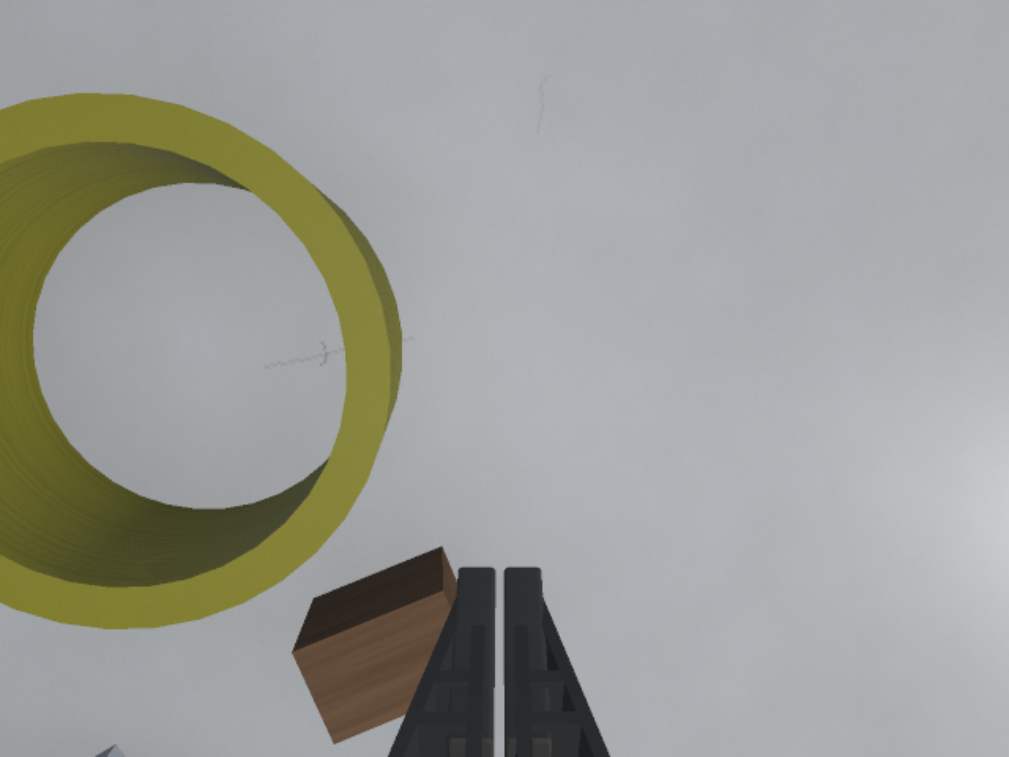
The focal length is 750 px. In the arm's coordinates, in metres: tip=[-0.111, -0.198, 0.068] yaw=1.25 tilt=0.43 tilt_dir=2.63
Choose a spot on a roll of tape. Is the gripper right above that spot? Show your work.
Roll of tape: pixel (48, 484)
Going straight down, the gripper lands at: (487, 523)
Offset right in the picture ≈ -0.093 m
Offset up in the picture ≈ 0.017 m
Picture right, in the arm's axes = (cos(yaw), sin(yaw)) = (cos(1.25), sin(1.25)) = (0.315, 0.949)
Picture up, in the arm's axes = (-sin(yaw), cos(yaw)) = (-0.949, 0.315)
Move = offset right × picture right + offset up × picture up = -0.093 × (0.315, 0.949) + 0.017 × (-0.949, 0.315) = (-0.045, -0.083) m
New position = tip + move = (-0.111, -0.198) + (-0.045, -0.083) = (-0.156, -0.281) m
Distance to move = √((-0.045)² + (-0.083)²) = 0.094 m
Lined up (within 0.02 m)? 0.094 ≥ 0.02, so no
